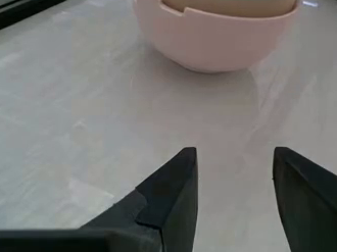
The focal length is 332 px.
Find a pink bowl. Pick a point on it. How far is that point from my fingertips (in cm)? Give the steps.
Where the fingertips would meet: pixel (235, 163), depth ≈ 11.0 cm
Pink bowl: pixel (207, 37), depth ≈ 29.3 cm
Forward = object depth - fingertip depth = 29.3 - 11.0 = 18.3 cm
Right of the fingertips ≈ -0.8 cm
Down from the fingertips ≈ -8.0 cm
Distance = sqrt(forward^2 + right^2 + down^2) = sqrt(18.3^2 + (-0.8)^2 + (-8.0)^2) = 20.0 cm
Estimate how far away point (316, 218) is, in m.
0.07
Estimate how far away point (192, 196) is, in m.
0.09
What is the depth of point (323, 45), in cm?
49.5
